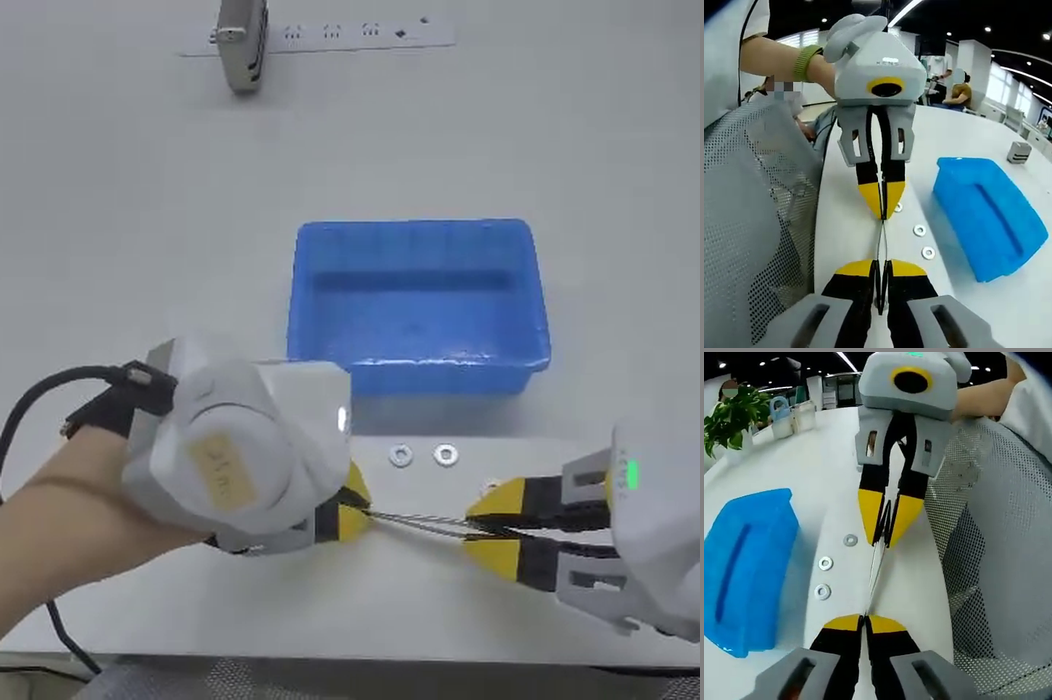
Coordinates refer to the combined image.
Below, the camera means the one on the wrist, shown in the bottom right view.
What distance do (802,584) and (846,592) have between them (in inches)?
1.81

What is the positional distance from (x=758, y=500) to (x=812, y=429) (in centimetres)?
52.7

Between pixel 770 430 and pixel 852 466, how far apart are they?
3.125 feet

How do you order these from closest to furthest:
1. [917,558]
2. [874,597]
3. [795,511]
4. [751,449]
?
[874,597] → [917,558] → [795,511] → [751,449]

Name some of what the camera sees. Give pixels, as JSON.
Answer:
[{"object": "mesh chair", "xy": [1002, 534]}]

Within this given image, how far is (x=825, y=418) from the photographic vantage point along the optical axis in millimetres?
672

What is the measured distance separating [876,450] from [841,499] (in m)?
0.112

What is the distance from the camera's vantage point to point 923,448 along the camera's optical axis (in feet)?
0.356

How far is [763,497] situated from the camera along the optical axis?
0.142 m

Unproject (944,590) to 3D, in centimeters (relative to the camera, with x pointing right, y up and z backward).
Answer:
(6.8, -6.3, -13.3)

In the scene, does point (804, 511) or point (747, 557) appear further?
point (804, 511)

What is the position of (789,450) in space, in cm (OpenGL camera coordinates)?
(-25.6, 23.4, -36.0)

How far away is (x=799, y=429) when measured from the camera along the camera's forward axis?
1.508 ft

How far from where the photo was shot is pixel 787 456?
0.330 metres

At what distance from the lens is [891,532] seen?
5.12 inches

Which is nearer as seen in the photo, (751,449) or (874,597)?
(874,597)

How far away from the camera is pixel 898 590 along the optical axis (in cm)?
13.3

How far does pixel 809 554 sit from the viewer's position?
0.497ft
